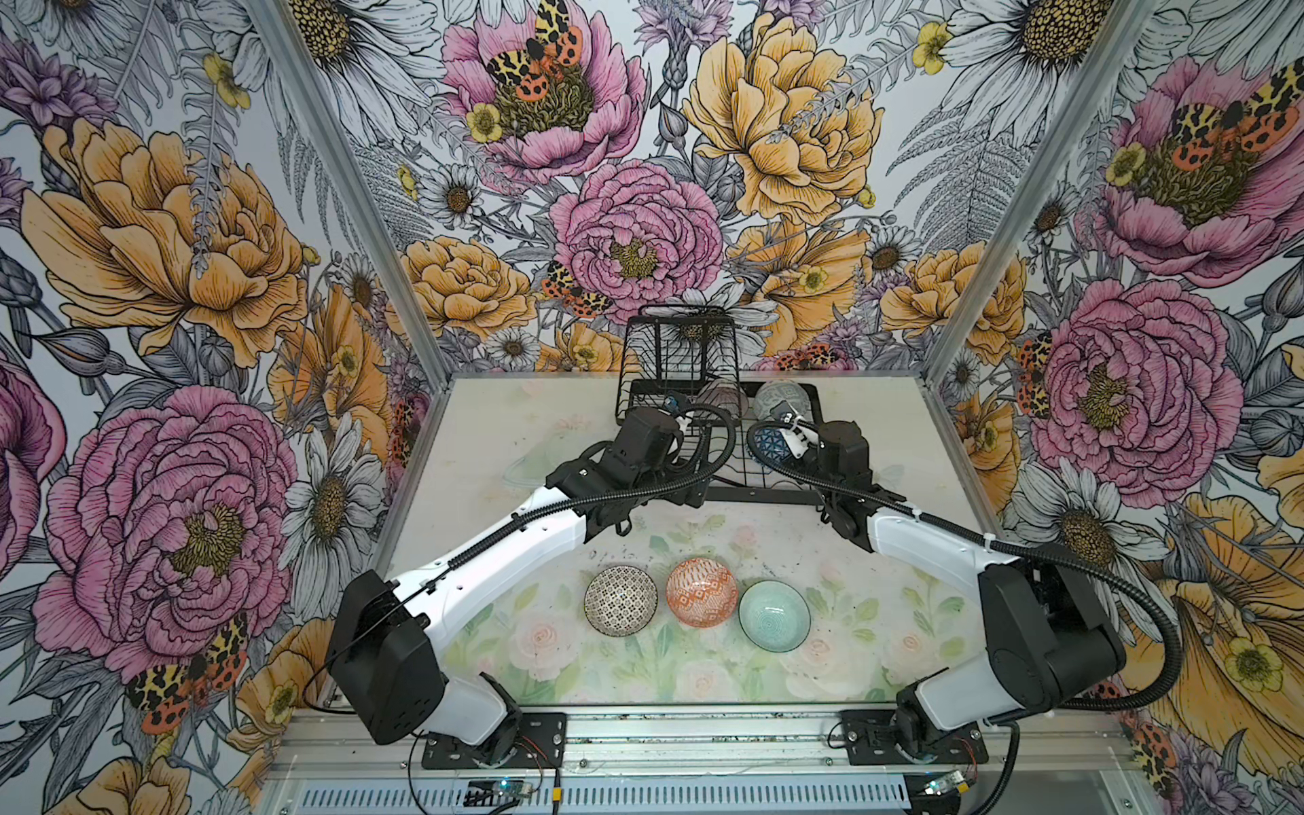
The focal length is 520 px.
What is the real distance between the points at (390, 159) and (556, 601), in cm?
81.5
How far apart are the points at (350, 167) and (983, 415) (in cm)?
130.0
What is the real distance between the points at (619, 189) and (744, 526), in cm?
66.6
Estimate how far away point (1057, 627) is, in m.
0.48
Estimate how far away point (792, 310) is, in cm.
114.5
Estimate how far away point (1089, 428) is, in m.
0.82
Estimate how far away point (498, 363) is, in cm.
125.3
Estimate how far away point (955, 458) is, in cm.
112.5
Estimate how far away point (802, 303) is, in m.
1.13
